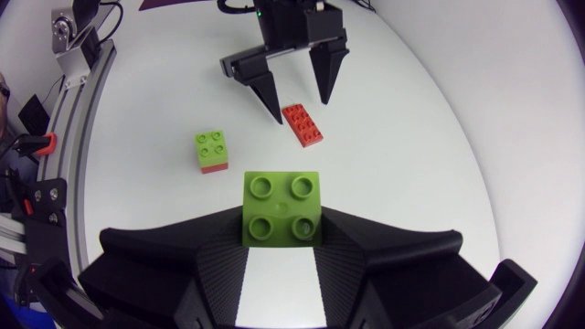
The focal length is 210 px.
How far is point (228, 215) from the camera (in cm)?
7.7
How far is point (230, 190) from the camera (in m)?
0.230
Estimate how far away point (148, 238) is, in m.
0.042
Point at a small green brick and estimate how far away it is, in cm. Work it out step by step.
Position in the image: (210, 142)
Endpoints: (208, 133), (215, 165)
Size in pixels = sqrt((215 - 208)**2 + (165 - 133)**2) = 33 px
True size ~ 3.5 cm
Distance from the camera = focal length * true size / size in pixels = 210 * 3.5 / 33 = 22.3 cm
